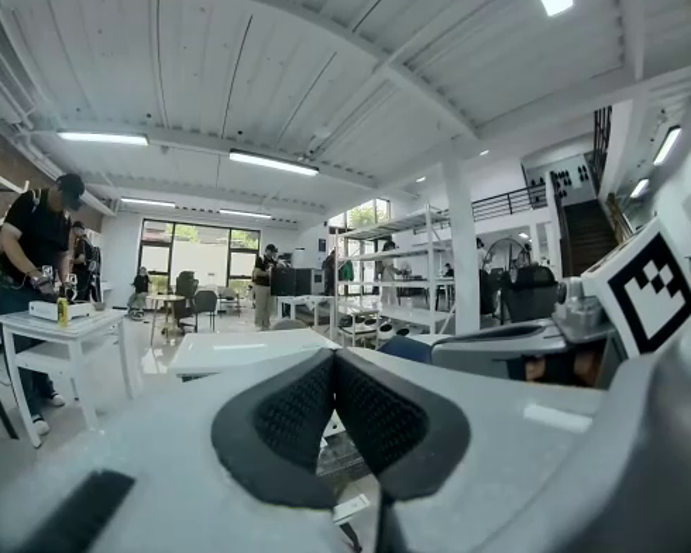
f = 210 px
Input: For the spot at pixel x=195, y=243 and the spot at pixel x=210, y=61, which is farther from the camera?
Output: the spot at pixel x=195, y=243
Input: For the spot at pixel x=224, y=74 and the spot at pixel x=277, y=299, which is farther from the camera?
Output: the spot at pixel x=277, y=299
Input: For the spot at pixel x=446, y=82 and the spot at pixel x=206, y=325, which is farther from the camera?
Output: the spot at pixel x=206, y=325
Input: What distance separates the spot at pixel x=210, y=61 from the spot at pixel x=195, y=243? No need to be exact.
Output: about 3.9 m
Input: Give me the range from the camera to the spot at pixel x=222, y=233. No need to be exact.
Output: about 4.4 m
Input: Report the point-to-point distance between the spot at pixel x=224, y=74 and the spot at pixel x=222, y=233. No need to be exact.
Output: about 3.7 m
